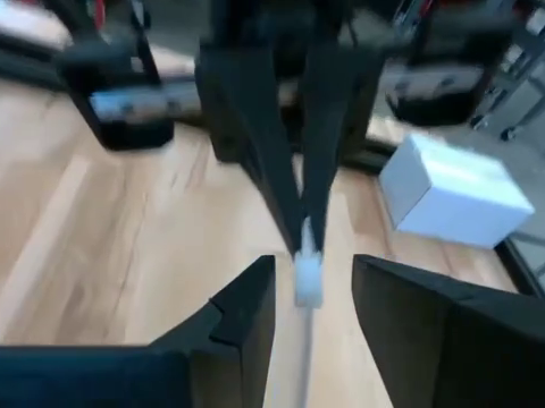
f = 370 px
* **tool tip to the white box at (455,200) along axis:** 310 millimetres
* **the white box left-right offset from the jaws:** 197 millimetres to the right
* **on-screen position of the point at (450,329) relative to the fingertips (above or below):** below
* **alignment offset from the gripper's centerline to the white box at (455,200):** 197 millimetres to the right; 89 millimetres down
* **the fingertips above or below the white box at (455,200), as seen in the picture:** below
